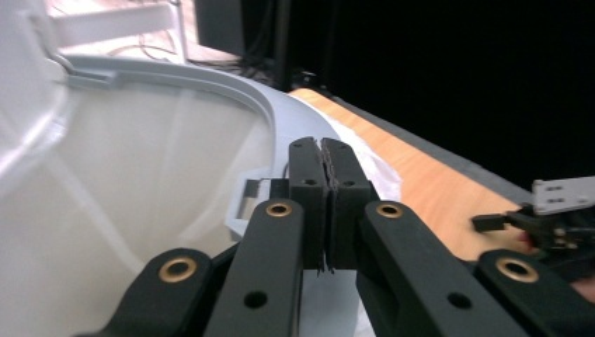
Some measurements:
[request] distance camera the surface at x=442, y=235
[reply] 42.5 cm.
[request] What's the distance to the surface at x=170, y=44 from the camera position?
[reply] 209.1 cm.
[request] How far is it from the surface at x=333, y=247 over to the surface at x=410, y=188?
[reply] 43.3 cm.
[request] distance from camera to the surface at x=333, y=247?
[reply] 8.8 cm.
[request] Is the surface at x=202, y=31 farther from the camera than the surface at x=90, y=186? True or false?
[reply] True.
[request] Need depth of the surface at x=522, y=270 from the camera.
[reply] 6.1 cm.
